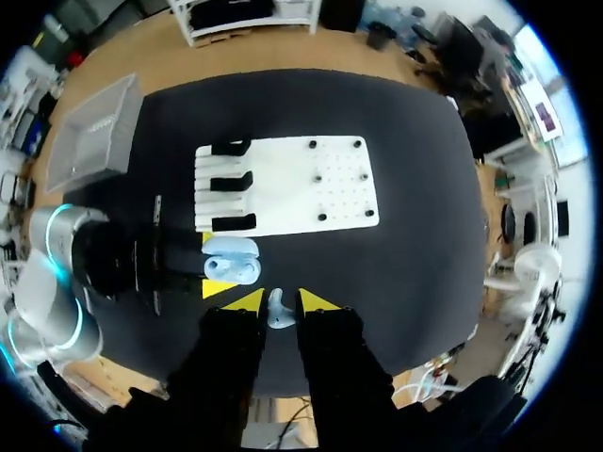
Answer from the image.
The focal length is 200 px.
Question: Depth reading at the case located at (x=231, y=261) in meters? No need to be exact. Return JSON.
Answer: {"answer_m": 0.17}

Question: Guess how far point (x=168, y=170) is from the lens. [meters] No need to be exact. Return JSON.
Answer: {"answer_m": 0.30}

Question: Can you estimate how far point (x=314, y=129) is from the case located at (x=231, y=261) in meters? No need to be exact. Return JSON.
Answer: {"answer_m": 0.27}

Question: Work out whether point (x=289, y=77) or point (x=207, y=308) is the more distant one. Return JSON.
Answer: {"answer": "point (x=289, y=77)"}

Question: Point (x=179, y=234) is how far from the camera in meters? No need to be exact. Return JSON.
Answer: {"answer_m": 0.29}

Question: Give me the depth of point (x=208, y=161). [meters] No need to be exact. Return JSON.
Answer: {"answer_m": 0.30}

